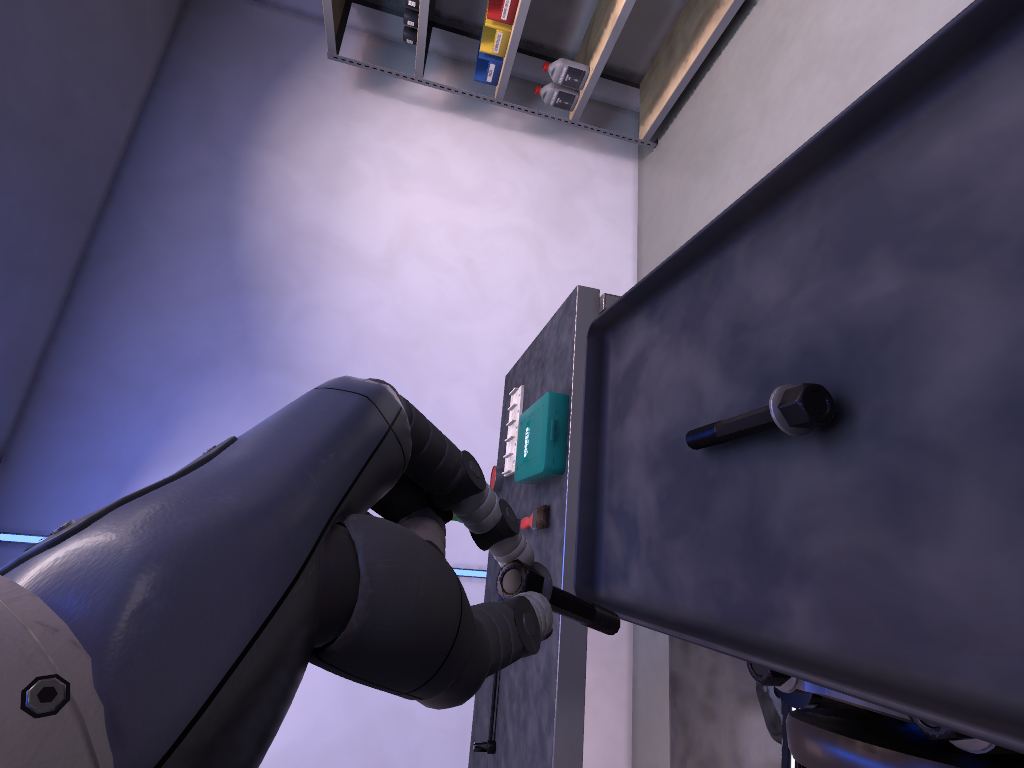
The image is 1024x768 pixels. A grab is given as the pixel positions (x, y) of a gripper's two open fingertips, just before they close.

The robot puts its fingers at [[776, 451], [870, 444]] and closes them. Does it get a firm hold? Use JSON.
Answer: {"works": false, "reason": "slips"}

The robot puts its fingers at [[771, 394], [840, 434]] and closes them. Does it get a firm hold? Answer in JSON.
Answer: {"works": false, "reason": "blocked"}

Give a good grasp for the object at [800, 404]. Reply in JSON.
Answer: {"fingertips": [[764, 410], [884, 399]]}

